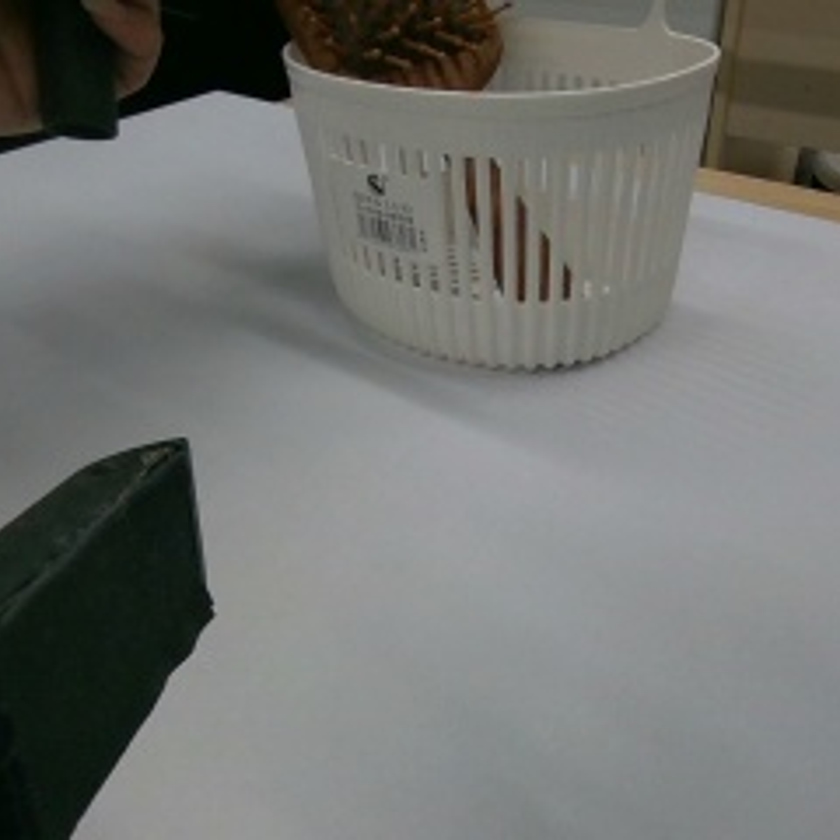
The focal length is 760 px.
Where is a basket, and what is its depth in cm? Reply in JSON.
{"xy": [512, 194], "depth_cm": 24.3}
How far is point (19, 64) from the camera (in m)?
0.27
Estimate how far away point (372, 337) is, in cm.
31.1
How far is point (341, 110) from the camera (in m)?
0.25
